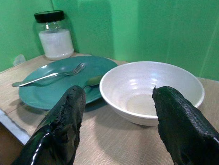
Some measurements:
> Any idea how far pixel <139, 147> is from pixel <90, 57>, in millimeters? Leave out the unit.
296
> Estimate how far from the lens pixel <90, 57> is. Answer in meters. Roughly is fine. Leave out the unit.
0.43
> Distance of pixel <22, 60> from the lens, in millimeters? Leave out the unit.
533
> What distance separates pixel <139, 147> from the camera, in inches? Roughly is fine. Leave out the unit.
8
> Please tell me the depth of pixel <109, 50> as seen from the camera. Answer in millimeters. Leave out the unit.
470
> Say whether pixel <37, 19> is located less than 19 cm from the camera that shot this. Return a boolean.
false
